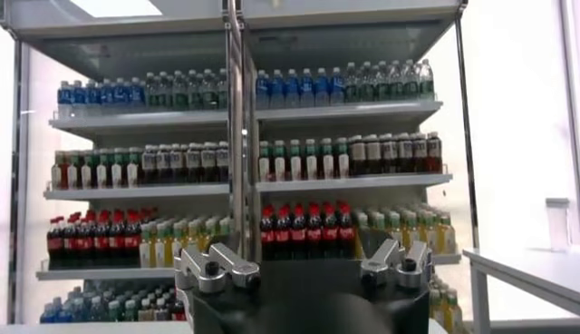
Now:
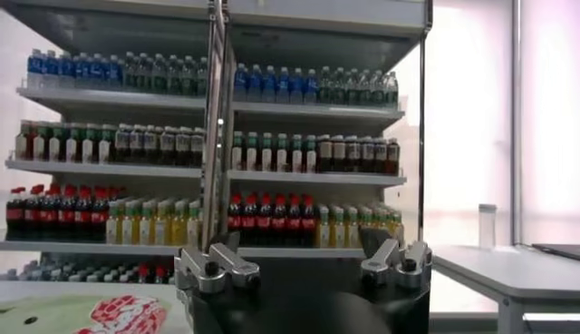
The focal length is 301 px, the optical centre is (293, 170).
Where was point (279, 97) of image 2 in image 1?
[304, 101]
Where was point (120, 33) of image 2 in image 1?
[139, 55]
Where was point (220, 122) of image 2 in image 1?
[244, 133]
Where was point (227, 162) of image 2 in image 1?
[255, 175]
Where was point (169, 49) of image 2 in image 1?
[187, 64]
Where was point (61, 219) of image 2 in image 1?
[96, 245]
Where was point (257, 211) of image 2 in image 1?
[291, 224]
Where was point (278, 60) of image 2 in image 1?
[299, 62]
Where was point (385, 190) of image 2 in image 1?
[428, 189]
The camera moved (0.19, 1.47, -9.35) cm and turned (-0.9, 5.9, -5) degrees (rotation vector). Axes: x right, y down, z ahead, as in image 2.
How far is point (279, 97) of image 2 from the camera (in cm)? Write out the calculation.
Match in image 1: (304, 101)
Lens distortion: small
Corrected for the turn = (304, 101) rotated by (0.9, -5.9, 5) degrees = (279, 96)
Parallax in y = 96 - 97 = -1 px, too small to triangulate
Estimated depth ≈ 153.0 cm
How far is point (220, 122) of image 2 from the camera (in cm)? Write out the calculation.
Match in image 1: (244, 133)
Lens distortion: small
Corrected for the turn = (244, 133) rotated by (0.9, -5.9, 5) degrees = (215, 122)
Parallax in x = 215 - 220 = -5 px, too small to triangulate
Estimated depth ≈ 134.0 cm
